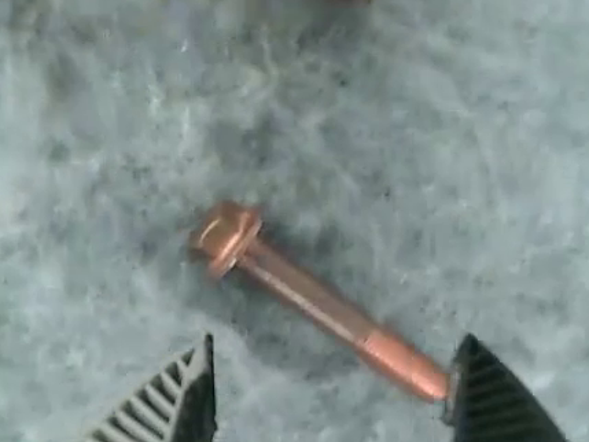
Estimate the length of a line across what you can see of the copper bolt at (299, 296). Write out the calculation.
True size: about 6.2 cm
Endpoints: (206, 217), (413, 394)
Size in the image = sqrt((413 - 206)^2 + (394 - 217)^2) = 272 px
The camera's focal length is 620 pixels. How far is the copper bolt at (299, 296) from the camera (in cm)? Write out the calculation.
Distance from the camera = focal length * true size / size in the image = 620 * 6.2 / 272 = 14.1 cm
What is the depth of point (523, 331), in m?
0.14
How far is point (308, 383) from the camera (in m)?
0.14
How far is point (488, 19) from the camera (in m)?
0.14
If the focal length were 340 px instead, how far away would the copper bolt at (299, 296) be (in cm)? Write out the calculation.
Distance from the camera = focal length * true size / size in the image = 340 * 6.2 / 272 = 7.8 cm
